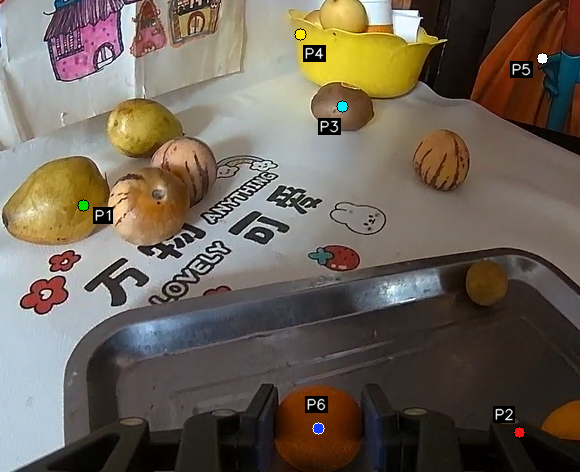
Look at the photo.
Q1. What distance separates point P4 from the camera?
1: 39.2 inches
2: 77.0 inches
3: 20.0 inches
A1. 3

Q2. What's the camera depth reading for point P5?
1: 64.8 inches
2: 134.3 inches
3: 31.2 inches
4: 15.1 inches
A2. 3

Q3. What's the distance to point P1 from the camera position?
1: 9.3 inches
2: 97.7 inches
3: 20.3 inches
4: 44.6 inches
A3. 1

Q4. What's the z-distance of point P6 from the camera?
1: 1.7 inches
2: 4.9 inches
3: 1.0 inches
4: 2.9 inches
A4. 2

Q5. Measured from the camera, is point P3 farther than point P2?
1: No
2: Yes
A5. 2

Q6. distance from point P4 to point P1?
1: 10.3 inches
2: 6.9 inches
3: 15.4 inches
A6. 3

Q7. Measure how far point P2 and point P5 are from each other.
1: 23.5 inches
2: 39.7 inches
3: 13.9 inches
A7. 2

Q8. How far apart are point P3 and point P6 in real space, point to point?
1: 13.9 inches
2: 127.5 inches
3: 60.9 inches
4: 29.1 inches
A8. 1

